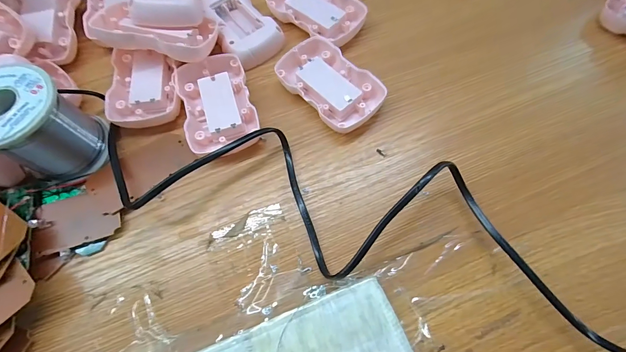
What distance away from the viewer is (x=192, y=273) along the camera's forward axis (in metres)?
0.222

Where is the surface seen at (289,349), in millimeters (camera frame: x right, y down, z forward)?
(-14, 105, 195)

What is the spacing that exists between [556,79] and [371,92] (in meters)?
0.159

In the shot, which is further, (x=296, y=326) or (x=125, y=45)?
(x=125, y=45)

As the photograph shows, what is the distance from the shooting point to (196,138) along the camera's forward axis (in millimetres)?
249

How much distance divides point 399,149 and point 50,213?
259mm

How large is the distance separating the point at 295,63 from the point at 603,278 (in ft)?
0.901

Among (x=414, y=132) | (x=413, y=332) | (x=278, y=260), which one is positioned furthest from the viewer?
(x=414, y=132)

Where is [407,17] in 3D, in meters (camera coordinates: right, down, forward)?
(0.091, -0.153, 0.301)

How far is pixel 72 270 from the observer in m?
0.233

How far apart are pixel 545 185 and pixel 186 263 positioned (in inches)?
10.39

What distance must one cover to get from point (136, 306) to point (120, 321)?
1.3 cm

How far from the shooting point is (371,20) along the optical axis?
0.301 metres

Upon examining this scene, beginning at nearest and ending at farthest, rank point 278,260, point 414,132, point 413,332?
point 413,332
point 278,260
point 414,132

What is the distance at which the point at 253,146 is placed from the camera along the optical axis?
0.256m

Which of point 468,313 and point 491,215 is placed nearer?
point 468,313

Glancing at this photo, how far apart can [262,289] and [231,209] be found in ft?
0.203

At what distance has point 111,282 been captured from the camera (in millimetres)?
224

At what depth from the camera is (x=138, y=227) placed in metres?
0.238

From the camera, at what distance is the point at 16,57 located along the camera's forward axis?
26.2 cm

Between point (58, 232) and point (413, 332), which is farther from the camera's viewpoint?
point (58, 232)

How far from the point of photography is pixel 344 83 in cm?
25.6

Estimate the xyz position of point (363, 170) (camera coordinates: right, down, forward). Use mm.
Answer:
(39, -4, 241)
